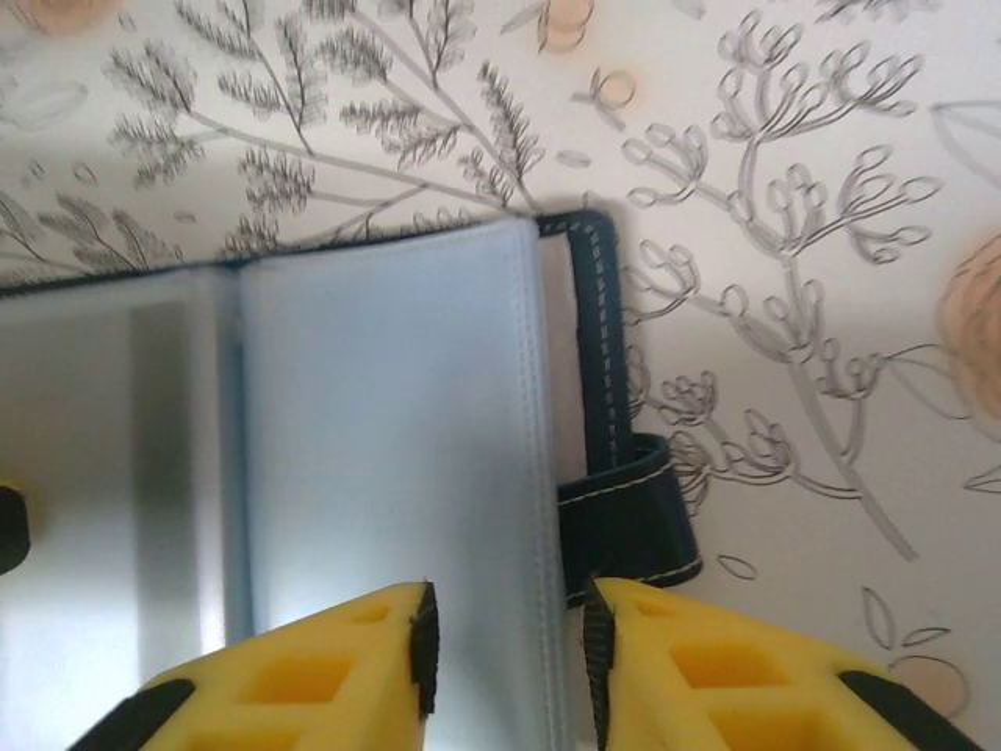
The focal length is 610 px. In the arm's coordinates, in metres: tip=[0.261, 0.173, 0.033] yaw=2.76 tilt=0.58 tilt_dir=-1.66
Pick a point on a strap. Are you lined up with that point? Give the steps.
Strap: at (623, 515)
Where the gripper would land: (521, 594)
Gap right in the picture ≈ 0.016 m
Gap up in the picture ≈ 0.013 m
Picture right, in the arm's axes = (cos(yaw), sin(yaw)) = (cos(2.76), sin(2.76)) = (-0.928, 0.372)
Picture up, in the arm's axes = (-sin(yaw), cos(yaw)) = (-0.372, -0.928)
Move = gap right × picture right + gap up × picture up = 0.016 × (-0.928, 0.372) + 0.013 × (-0.372, -0.928) = (-0.020, -0.006) m
Goal = tip + move = (0.261, 0.173) + (-0.020, -0.006) = (0.241, 0.167) m
Distance to move = √((-0.020)² + (-0.006)²) = 0.021 m
Lined up (within 0.02 m)? 0.021 ≥ 0.02, so no
